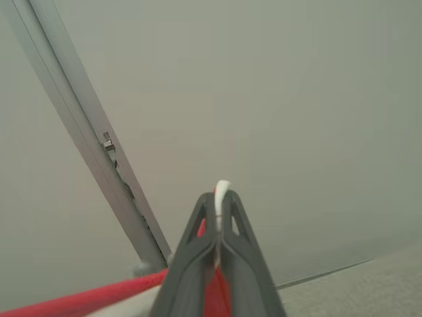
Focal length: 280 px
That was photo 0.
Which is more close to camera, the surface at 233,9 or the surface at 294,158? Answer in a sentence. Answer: The surface at 233,9 sits closer.
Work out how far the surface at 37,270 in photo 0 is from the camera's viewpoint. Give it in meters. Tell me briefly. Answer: 0.518 meters from the camera.
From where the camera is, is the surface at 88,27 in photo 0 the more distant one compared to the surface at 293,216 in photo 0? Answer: No.
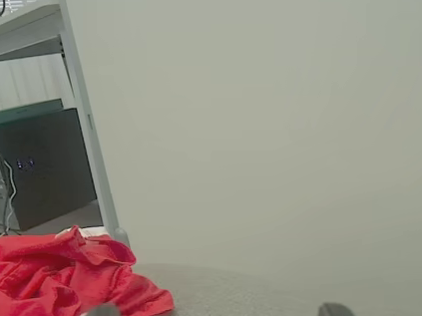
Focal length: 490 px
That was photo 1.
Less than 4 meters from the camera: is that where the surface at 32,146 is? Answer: Yes.
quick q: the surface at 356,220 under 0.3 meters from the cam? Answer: No.
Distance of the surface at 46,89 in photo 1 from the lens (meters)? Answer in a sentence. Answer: I'd estimate 2.827 meters.
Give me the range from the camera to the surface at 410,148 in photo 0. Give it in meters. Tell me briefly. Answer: Close to 0.476 meters.
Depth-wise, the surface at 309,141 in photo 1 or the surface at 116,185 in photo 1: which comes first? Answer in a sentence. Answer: The surface at 309,141 in photo 1 is nearer.
